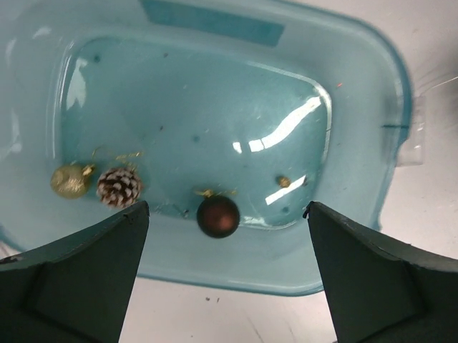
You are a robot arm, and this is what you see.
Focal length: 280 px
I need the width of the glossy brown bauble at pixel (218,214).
45mm

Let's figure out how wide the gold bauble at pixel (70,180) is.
38mm

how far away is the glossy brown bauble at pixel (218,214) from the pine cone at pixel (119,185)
104mm

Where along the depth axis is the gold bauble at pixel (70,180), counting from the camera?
288mm

